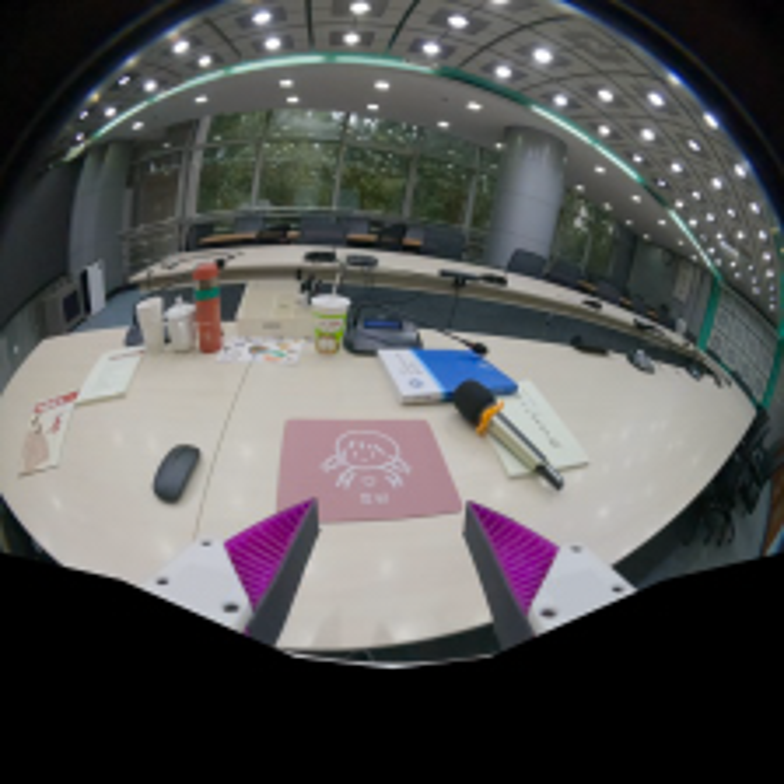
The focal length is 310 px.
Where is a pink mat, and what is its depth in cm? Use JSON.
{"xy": [369, 467], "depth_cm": 45.8}
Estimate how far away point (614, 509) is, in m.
0.417
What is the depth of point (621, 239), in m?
5.838
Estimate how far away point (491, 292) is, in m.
1.992
